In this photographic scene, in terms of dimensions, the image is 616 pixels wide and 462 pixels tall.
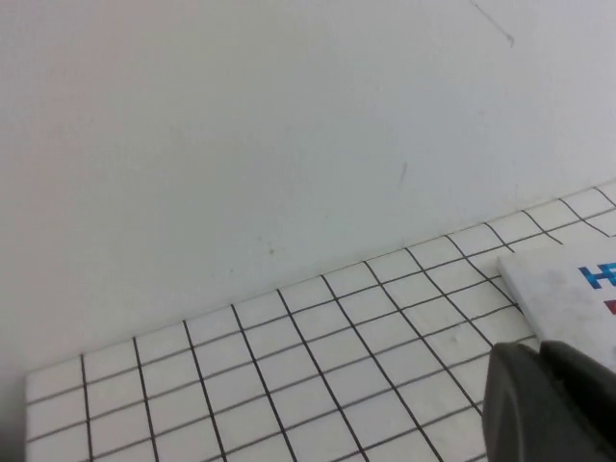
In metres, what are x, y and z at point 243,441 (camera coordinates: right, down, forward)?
(-0.048, 0.163, 0.470)

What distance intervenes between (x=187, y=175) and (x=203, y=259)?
96mm

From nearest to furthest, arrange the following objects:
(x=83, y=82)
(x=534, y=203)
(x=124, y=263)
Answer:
(x=83, y=82), (x=124, y=263), (x=534, y=203)

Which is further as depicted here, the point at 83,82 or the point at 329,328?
the point at 329,328

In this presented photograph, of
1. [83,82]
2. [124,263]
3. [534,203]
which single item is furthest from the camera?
[534,203]

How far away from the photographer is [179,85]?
1.441 ft

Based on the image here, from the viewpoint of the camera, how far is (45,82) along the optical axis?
402 millimetres

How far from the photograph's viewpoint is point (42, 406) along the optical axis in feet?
1.70

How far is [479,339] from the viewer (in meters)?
0.53

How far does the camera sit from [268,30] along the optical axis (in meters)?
0.44

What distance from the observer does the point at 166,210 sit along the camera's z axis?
1.651 ft

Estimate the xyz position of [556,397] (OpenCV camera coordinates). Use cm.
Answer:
(3.8, 2.4, 8.8)

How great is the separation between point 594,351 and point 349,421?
22.1 centimetres

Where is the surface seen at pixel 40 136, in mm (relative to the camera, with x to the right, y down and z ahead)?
(-190, -74, 424)

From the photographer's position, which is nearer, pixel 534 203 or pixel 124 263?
pixel 124 263

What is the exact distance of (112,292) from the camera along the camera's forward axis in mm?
535

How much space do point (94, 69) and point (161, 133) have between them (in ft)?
0.23

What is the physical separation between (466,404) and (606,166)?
0.38m

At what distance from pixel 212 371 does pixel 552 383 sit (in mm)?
468

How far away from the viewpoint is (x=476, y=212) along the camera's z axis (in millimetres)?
651

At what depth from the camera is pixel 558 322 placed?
1.762 feet

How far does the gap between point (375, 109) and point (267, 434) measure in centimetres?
29.4
